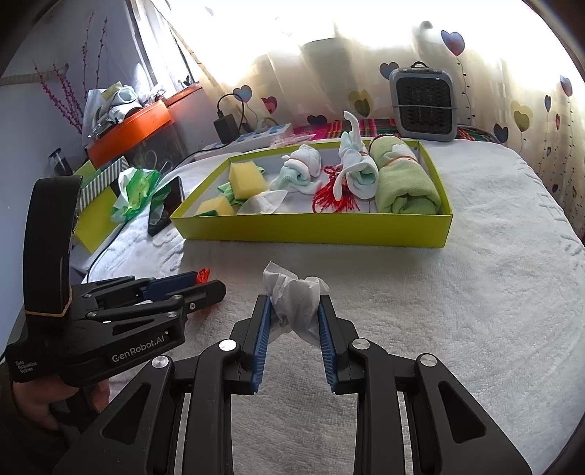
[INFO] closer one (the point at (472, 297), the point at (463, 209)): point at (472, 297)
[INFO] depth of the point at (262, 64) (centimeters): 41.3
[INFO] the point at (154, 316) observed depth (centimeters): 10.6
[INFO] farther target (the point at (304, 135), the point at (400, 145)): point at (304, 135)
